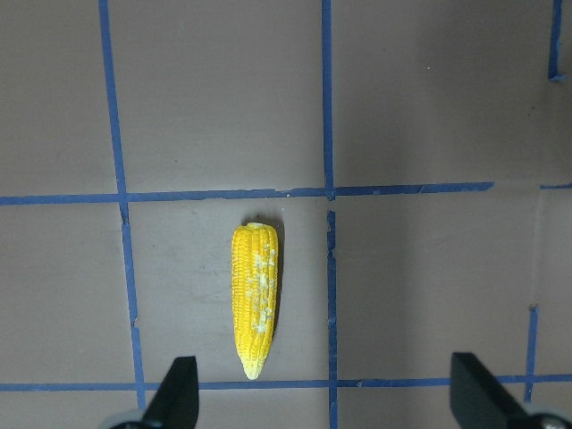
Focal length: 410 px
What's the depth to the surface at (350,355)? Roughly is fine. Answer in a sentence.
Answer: From the viewpoint of this photo, the surface at (350,355) is 50 centimetres away.
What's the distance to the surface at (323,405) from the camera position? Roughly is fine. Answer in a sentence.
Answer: The surface at (323,405) has a depth from the camera of 52 centimetres.
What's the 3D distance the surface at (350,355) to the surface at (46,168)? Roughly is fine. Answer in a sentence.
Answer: In the real scene, the surface at (350,355) and the surface at (46,168) are separated by 42 centimetres, point to point.
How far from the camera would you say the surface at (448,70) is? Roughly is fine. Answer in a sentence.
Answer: The distance from the camera to the surface at (448,70) is 45 centimetres.
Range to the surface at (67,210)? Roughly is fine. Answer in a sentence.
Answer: The surface at (67,210) has a depth from the camera of 48 centimetres.
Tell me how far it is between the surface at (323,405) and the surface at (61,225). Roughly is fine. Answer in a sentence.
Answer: The straight-line distance between the surface at (323,405) and the surface at (61,225) is 39 centimetres.
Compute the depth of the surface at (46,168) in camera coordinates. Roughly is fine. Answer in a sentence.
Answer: The range from the camera to the surface at (46,168) is 47 centimetres.
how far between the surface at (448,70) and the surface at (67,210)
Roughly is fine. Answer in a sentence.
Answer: Taking depth into account, the surface at (448,70) and the surface at (67,210) are 46 centimetres apart.
